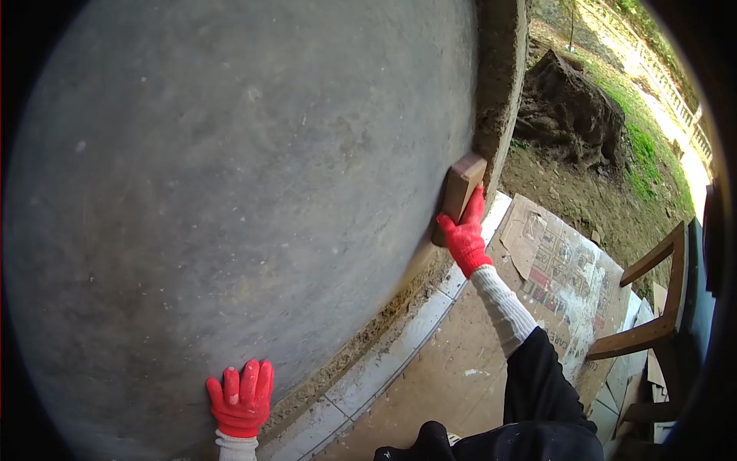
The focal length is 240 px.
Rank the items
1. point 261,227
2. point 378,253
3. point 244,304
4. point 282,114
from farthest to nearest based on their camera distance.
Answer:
1. point 378,253
2. point 244,304
3. point 261,227
4. point 282,114

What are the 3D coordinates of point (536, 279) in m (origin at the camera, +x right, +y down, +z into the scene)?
(0.477, 0.114, 0.512)

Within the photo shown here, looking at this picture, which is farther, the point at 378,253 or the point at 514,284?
the point at 514,284

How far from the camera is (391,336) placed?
54.0 centimetres

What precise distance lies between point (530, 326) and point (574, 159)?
97.9cm

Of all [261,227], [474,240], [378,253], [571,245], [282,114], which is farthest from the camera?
[571,245]

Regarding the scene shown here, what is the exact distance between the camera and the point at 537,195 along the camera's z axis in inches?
27.60

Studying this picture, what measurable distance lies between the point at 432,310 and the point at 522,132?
868mm

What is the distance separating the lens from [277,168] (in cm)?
14.6

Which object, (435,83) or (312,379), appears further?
(312,379)

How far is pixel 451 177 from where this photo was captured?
1.175 feet

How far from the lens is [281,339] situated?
268 mm

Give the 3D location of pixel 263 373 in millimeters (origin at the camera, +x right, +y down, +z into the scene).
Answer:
(-126, 172, 244)

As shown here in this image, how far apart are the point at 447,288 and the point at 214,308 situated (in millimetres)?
537

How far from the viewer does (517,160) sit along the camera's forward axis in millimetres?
785

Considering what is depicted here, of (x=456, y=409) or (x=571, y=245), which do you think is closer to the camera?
(x=456, y=409)

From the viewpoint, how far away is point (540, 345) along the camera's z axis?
0.781 ft

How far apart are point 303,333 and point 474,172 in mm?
368

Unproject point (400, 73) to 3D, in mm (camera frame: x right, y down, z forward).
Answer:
(34, -144, 169)

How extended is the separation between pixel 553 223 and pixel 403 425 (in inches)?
28.19

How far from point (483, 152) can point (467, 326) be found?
1.306 feet

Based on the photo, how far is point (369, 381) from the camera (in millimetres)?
489

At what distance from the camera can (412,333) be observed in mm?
534
